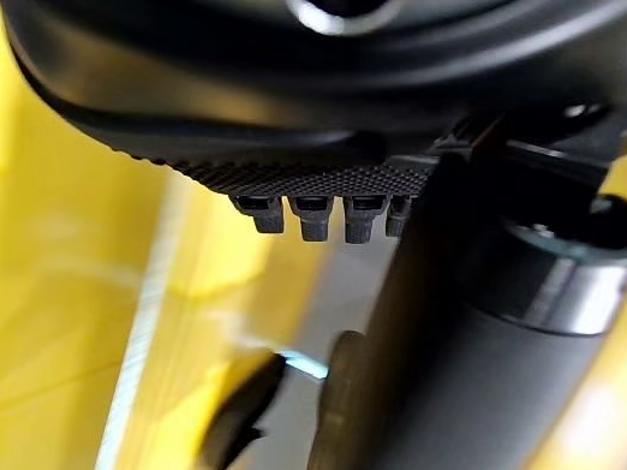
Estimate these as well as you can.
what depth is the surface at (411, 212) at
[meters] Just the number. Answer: 0.061
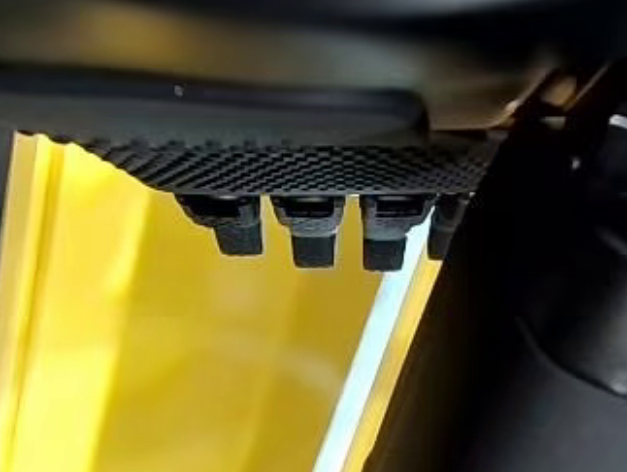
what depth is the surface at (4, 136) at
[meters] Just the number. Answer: 0.657
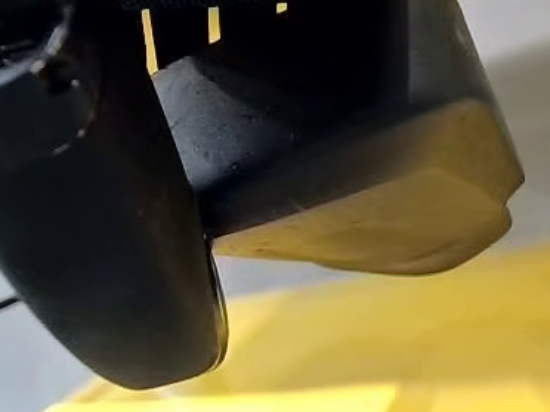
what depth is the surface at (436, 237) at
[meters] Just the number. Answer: 0.106
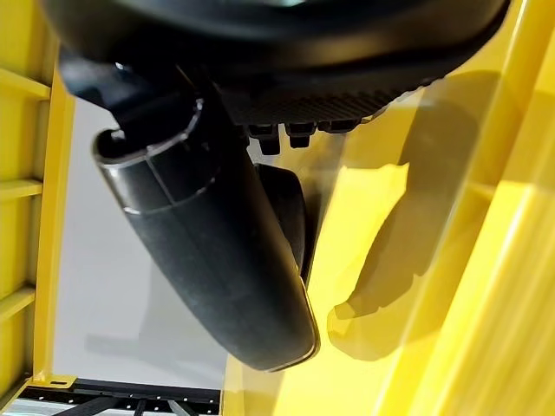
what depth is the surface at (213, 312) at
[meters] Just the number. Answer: 0.071
